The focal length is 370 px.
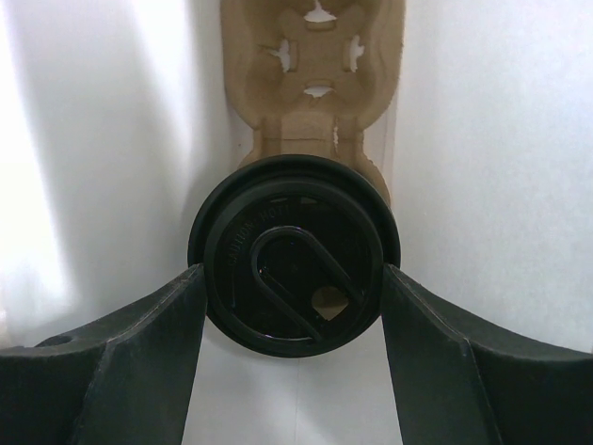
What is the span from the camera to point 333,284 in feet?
0.47

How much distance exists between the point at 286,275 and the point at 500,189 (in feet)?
0.32

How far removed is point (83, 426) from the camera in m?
0.06

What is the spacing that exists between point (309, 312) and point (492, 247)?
0.291 ft

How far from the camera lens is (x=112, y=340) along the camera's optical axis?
0.07 metres

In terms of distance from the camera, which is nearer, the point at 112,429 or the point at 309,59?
the point at 112,429

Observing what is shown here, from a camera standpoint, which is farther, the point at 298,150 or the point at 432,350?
the point at 298,150

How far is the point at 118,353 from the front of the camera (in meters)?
0.07

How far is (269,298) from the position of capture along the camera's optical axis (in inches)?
5.62

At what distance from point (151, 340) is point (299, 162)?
8.3cm

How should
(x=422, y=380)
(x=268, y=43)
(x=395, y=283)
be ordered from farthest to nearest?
(x=268, y=43) → (x=395, y=283) → (x=422, y=380)

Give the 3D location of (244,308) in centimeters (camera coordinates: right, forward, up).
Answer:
(-2.1, 14.7, -3.4)

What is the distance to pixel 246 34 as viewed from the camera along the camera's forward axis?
142 millimetres

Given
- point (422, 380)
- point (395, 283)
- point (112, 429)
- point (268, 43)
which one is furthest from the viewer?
point (268, 43)

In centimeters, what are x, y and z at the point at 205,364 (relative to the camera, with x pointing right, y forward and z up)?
(-4.6, 18.7, -7.3)

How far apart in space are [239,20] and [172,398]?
0.435 ft

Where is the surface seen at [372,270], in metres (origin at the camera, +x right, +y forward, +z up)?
(0.029, 0.140, -0.018)

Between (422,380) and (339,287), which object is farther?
(339,287)

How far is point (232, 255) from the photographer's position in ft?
0.47

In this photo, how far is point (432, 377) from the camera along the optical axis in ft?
0.30

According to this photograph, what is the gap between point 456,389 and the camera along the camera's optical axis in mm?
76

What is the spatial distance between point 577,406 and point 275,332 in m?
0.11
